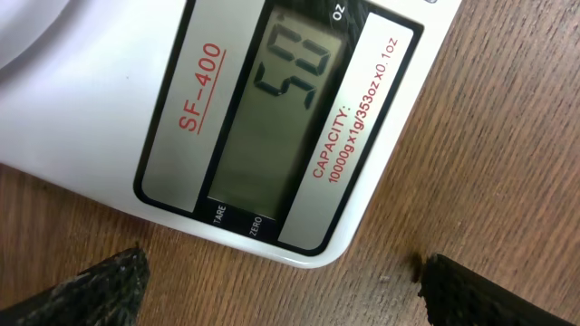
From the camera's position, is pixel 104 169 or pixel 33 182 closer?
pixel 104 169

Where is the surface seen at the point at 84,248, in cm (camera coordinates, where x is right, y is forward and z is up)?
(-7.6, 10.7, -3.1)

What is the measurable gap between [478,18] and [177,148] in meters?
0.09

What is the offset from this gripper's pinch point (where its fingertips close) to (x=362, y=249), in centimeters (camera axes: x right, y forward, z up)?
(2.6, 0.5, 0.5)

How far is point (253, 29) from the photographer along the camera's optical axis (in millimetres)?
71

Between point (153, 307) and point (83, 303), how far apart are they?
0.164ft

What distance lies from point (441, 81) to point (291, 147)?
0.168ft

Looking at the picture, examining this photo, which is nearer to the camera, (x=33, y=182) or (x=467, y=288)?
(x=467, y=288)

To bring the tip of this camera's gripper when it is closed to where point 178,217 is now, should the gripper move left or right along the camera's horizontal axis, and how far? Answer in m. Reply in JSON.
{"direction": "left", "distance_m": 0.030}

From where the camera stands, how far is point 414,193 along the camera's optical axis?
0.10 meters

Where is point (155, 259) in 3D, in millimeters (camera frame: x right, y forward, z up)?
(-49, 106, -35)

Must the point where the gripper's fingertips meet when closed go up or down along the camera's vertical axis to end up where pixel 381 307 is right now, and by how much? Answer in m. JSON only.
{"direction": "down", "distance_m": 0.017}

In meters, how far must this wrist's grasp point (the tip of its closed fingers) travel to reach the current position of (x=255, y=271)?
0.01

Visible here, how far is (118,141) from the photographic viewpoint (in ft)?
0.25

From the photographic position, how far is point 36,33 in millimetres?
68

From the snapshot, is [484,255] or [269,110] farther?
[484,255]

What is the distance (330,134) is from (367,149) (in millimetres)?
11

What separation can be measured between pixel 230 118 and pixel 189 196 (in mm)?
24

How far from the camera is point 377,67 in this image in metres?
0.07

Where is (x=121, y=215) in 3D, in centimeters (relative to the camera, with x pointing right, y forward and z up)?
(-6.0, 10.4, -1.9)

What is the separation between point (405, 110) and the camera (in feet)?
0.25

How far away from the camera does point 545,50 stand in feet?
0.28

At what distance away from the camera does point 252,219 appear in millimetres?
81

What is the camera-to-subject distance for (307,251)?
84 millimetres
